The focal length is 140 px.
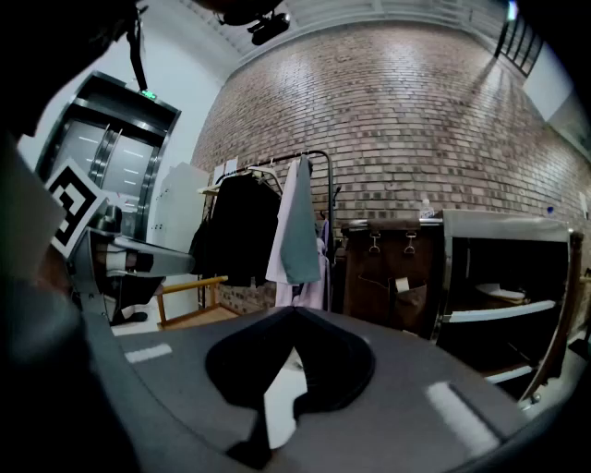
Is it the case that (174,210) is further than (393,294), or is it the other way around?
(174,210)

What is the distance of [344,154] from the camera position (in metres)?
0.881

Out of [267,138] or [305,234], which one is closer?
[305,234]

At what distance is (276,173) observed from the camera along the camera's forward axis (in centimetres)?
110.9

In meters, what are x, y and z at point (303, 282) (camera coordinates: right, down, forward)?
(0.019, 0.152, 0.442)

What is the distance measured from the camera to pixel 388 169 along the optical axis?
2.468 ft

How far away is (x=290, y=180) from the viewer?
1.755 feet

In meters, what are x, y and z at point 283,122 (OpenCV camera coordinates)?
(-0.143, -1.119, 1.151)

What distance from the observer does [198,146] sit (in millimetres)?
1971

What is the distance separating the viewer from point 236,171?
39.71 inches

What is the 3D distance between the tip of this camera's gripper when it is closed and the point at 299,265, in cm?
34.2

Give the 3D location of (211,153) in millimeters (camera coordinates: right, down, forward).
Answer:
(-1262, -1196, 1673)

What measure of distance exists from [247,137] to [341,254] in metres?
1.587

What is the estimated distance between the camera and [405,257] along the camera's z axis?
0.350m

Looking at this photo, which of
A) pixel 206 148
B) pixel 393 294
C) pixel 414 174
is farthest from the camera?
pixel 206 148

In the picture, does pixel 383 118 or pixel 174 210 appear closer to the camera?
pixel 383 118

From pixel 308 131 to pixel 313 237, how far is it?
1048 millimetres

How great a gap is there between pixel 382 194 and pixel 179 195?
1.938m

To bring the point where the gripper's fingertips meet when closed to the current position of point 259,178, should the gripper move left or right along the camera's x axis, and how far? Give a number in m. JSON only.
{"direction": "left", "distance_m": 0.213}

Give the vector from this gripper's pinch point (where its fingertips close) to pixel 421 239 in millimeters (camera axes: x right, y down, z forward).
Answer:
(372, -41, 224)

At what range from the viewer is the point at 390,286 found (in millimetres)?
326

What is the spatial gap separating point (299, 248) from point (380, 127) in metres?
1.073

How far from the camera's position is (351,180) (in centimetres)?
85.3

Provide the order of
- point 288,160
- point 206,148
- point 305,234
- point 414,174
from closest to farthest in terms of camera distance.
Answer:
point 305,234
point 414,174
point 288,160
point 206,148

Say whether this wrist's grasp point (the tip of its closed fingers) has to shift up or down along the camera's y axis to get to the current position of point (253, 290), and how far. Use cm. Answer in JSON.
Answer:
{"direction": "down", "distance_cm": 42.3}

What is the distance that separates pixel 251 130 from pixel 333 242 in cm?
156.7

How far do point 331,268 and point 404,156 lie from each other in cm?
86.4
